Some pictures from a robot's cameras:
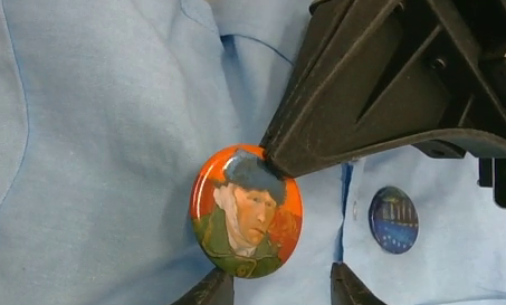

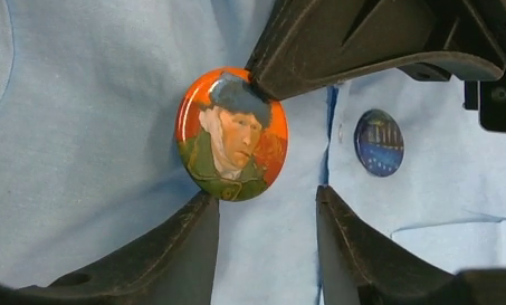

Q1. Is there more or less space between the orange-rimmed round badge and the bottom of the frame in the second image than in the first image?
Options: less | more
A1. more

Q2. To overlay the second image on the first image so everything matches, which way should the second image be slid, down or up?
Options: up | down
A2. down

